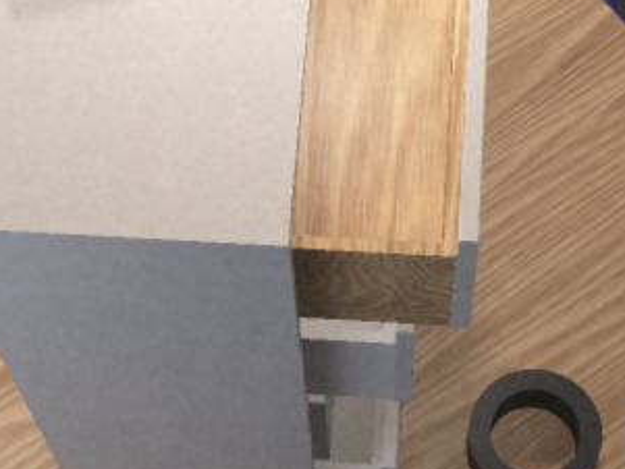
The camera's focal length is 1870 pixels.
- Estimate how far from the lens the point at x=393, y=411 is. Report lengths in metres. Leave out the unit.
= 1.48
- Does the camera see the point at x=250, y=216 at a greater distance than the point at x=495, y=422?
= nope
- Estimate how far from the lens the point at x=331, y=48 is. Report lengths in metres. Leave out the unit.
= 1.26
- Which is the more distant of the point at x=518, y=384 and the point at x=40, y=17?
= point at x=518, y=384
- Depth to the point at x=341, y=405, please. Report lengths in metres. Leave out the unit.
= 1.62
